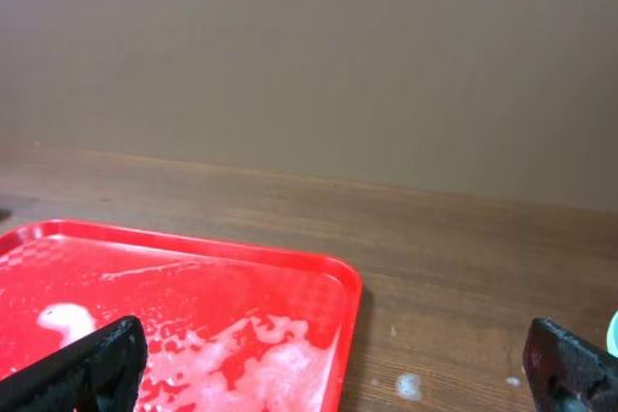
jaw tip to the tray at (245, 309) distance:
293 millimeters
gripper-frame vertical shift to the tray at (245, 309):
down 180 millimeters
